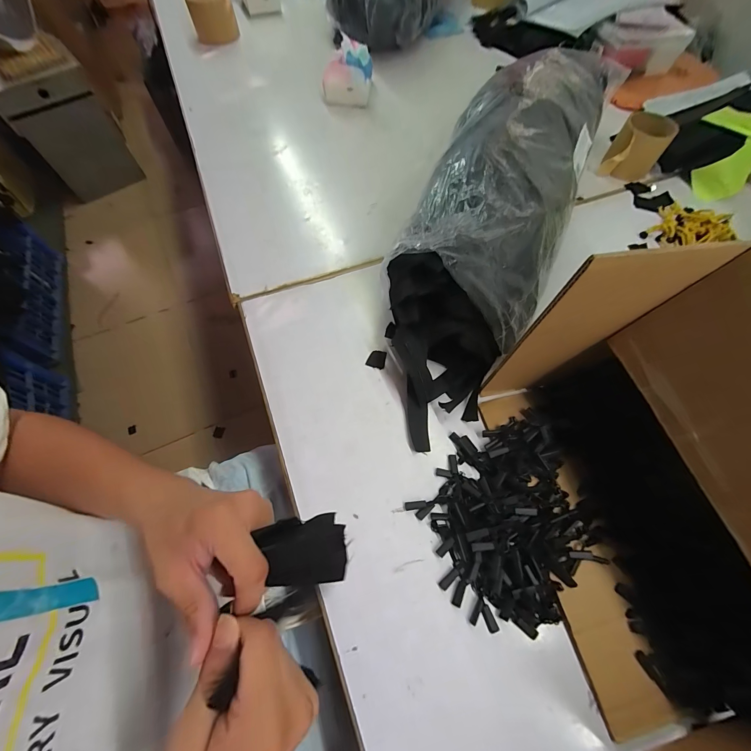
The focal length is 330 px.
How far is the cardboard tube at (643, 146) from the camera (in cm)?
59.2
